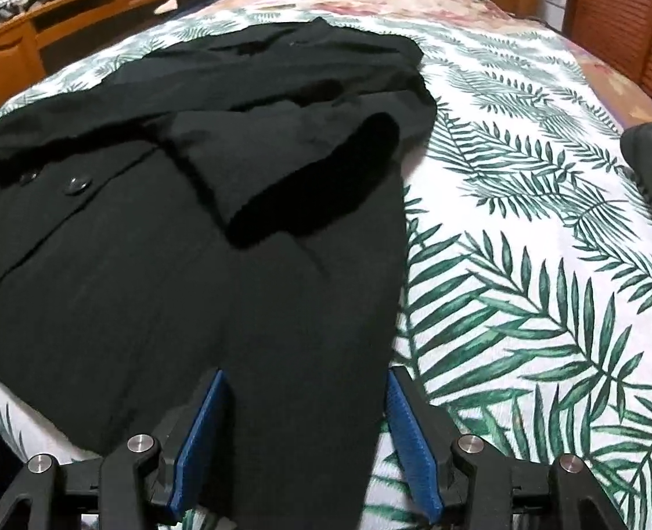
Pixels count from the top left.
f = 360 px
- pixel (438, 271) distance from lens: 16.3 cm.
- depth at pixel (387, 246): 16.1 cm.
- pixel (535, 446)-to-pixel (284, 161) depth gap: 6.5 cm.
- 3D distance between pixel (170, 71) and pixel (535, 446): 50.8 cm.
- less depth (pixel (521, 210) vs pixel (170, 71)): Pixel (521, 210).
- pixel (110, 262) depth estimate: 15.8 cm.
